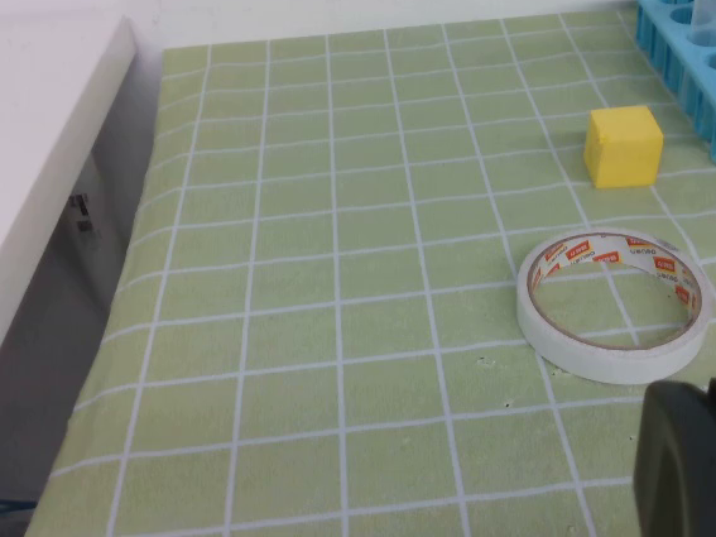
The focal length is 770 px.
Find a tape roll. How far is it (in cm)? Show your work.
Location: (594, 360)
Endpoints: (518, 306), (711, 306)
Size in the image = 711 − 518 = 193 px
Real size ≈ 9.5 cm
Depth = focal length × real size ÷ size in the image = 770 × 9.5 ÷ 193 = 37.9 cm
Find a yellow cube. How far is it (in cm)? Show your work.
Location: (624, 135)
Endpoints: (623, 108), (623, 186)
Size in the image = 186 − 108 = 78 px
Real size ≈ 5.1 cm
Depth = focal length × real size ÷ size in the image = 770 × 5.1 ÷ 78 = 50.3 cm
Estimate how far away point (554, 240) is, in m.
0.435
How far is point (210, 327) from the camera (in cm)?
42.5
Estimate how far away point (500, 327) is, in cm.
40.9
